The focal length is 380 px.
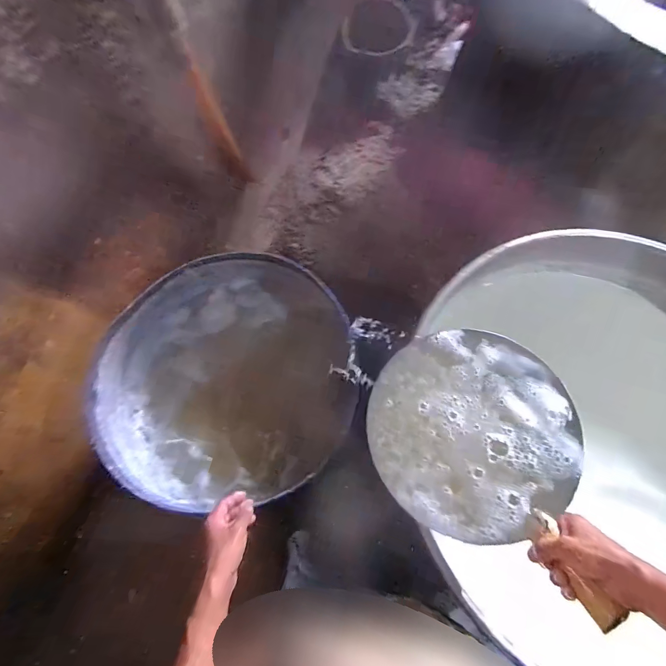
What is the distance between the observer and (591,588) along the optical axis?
0.417 m

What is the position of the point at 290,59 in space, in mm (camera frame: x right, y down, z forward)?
(-161, -1031, 1437)

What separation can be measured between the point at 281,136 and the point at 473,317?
44.84 inches

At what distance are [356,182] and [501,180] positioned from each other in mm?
595

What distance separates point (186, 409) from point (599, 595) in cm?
84.9

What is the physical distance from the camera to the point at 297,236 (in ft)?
5.488

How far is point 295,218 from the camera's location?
1690mm

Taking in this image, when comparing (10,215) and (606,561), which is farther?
(10,215)

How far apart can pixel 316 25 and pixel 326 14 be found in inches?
2.68

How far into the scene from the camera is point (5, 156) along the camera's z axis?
650 millimetres

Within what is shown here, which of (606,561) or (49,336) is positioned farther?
(49,336)

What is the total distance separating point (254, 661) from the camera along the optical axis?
0.427 m

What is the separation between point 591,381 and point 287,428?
77.9 cm

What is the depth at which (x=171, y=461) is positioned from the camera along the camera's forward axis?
0.871m

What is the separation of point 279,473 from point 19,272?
0.670 meters

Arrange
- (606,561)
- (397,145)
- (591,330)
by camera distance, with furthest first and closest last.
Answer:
1. (397,145)
2. (591,330)
3. (606,561)

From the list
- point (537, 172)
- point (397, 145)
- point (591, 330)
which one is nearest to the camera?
point (591, 330)

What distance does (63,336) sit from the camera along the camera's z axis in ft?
2.865

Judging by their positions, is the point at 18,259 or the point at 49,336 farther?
the point at 49,336

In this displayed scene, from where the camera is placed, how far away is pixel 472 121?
1410 millimetres

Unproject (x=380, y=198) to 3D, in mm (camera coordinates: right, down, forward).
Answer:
(212, -597, 1684)

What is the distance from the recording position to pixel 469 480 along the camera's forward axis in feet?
1.702

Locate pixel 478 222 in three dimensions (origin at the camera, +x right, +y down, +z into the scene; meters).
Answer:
(0.557, -0.424, 1.457)
